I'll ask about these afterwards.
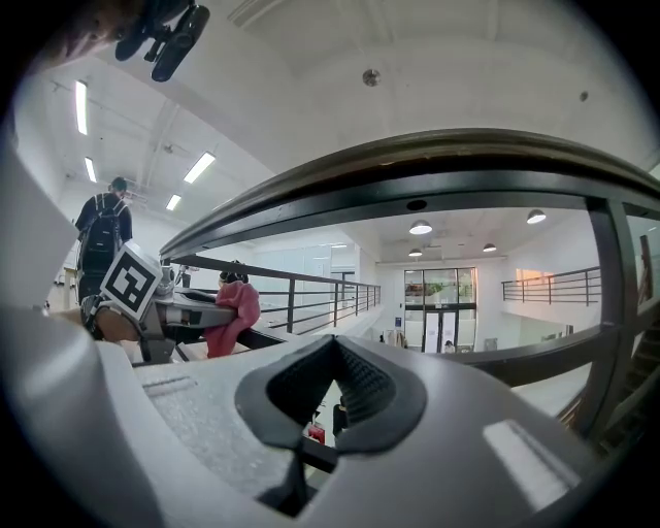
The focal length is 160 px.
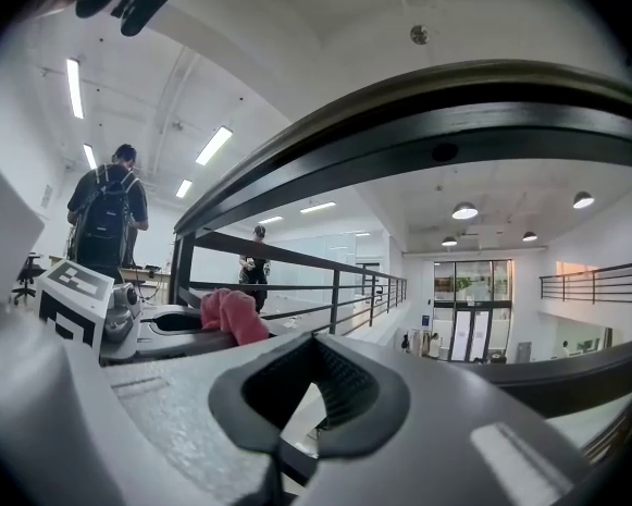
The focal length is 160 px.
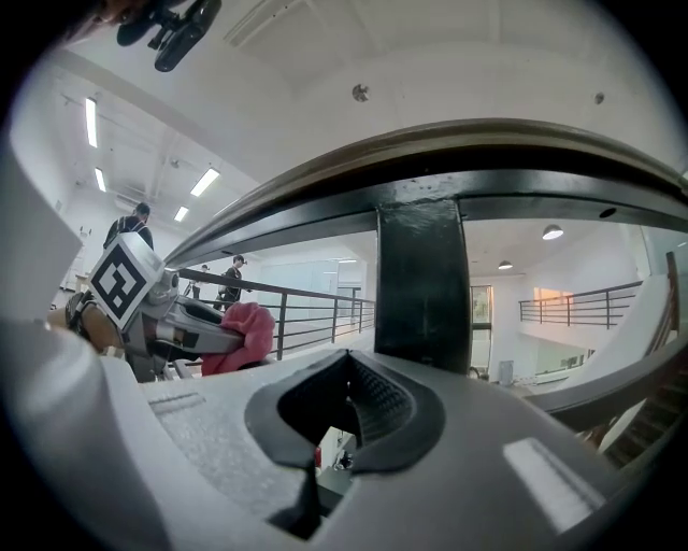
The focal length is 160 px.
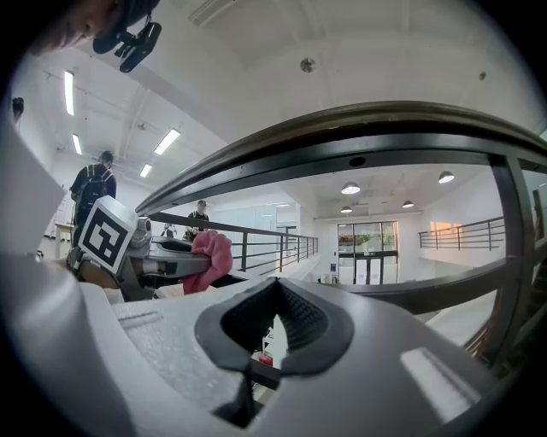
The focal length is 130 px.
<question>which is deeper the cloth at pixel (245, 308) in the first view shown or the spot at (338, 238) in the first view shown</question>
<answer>The spot at (338, 238) in the first view shown, by depth.</answer>
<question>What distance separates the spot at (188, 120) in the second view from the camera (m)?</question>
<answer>Roughly 2.06 m.</answer>
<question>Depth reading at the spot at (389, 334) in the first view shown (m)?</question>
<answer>6.12 m or so.</answer>
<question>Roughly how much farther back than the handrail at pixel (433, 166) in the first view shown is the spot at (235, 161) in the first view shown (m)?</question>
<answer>Estimated 2.46 m.</answer>
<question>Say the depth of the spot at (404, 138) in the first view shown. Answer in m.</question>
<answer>Roughly 0.12 m from the viewpoint.</answer>
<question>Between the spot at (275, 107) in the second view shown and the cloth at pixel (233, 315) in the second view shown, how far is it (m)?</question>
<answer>Straight line: 1.49 m.</answer>
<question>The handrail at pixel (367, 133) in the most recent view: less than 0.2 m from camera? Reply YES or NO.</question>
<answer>YES</answer>
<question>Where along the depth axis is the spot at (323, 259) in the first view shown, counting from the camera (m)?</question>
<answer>I'd say 5.22 m.</answer>
